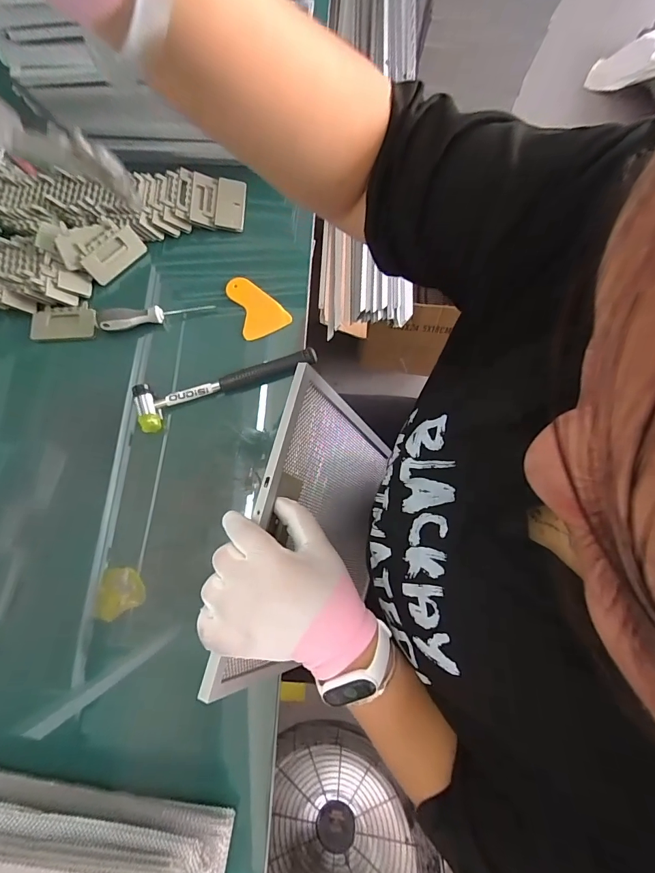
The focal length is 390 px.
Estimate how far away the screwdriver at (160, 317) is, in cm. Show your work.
Edges: (96, 318), (214, 310)
Actual size parallel to the image plane ≈ 16.4 cm
Size in the image = sqrt((214 - 96)^2 + (318 - 310)^2) = 118 px
Distance = focal length * actual size / size in the image = 390 * 16.4 / 118 = 54.2 cm
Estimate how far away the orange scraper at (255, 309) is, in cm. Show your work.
Edges: (235, 277), (261, 339)
Actual size parallel to the image plane ≈ 9.7 cm
Size in the image = sqrt((261 - 235)^2 + (339 - 277)^2) = 67 px
Distance = focal length * actual size / size in the image = 390 * 9.7 / 67 = 56.5 cm
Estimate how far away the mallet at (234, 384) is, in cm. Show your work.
Edges: (133, 402), (316, 362)
Actual size parallel to the image plane ≈ 25.3 cm
Size in the image = sqrt((316 - 133)^2 + (402 - 362)^2) = 187 px
Distance = focal length * actual size / size in the image = 390 * 25.3 / 187 = 52.8 cm
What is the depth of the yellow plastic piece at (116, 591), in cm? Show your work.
Edges: (112, 567), (111, 622)
Actual size parallel to the image plane ≈ 12.7 cm
Size in the image = sqrt((112 - 111)^2 + (622 - 567)^2) = 55 px
Distance = focal length * actual size / size in the image = 390 * 12.7 / 55 = 90.1 cm
